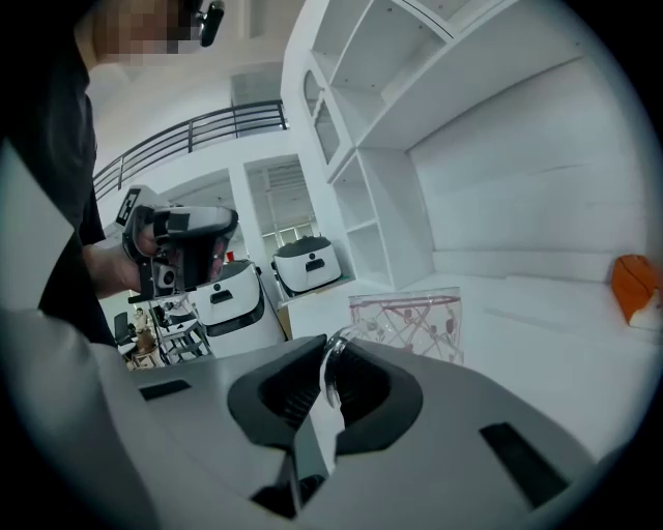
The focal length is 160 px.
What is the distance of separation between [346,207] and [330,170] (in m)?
0.19

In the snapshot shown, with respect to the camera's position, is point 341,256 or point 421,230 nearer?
point 421,230

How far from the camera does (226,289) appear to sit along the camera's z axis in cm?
100.0

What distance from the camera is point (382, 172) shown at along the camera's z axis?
483 mm

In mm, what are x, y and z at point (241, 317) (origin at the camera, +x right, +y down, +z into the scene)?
(-663, 407, 1026)

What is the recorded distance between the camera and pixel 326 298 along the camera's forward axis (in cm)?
64.4

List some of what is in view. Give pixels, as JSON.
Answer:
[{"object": "cup", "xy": [406, 322]}]

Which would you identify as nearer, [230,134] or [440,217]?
[440,217]

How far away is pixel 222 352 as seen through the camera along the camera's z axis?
978 mm

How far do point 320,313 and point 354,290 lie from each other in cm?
19.4

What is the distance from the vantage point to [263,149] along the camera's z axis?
1.79 meters

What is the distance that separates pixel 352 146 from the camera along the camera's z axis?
447 mm

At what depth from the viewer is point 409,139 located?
436mm

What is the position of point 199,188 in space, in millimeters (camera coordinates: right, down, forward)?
(-2231, -1224, 2033)

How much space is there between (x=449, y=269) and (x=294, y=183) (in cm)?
337.0

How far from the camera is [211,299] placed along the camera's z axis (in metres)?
0.96

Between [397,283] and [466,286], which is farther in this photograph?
[397,283]

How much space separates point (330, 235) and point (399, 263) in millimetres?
1249
